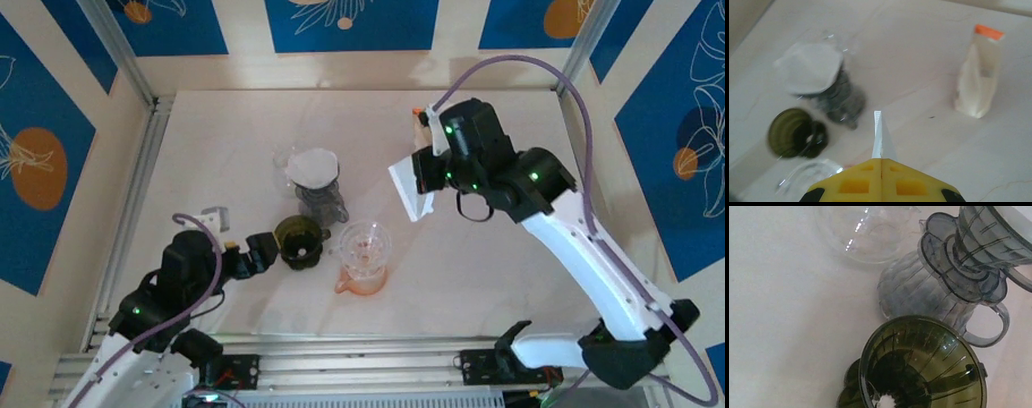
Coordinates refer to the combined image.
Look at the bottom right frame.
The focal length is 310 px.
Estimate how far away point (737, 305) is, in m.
0.259
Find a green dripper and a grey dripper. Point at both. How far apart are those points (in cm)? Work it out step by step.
Green dripper: pixel (921, 385), depth ~ 28.2 cm
Grey dripper: pixel (988, 223), depth ~ 19.6 cm
Gap in the image plane ~ 12.3 cm
Depth gap = 28.2 - 19.6 = 8.6 cm
Total distance = sqrt(gap in the image plane**2 + depth gap**2) = sqrt(12.3**2 + 8.6**2) = 15.0 cm
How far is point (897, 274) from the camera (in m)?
0.302
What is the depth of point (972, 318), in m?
0.392
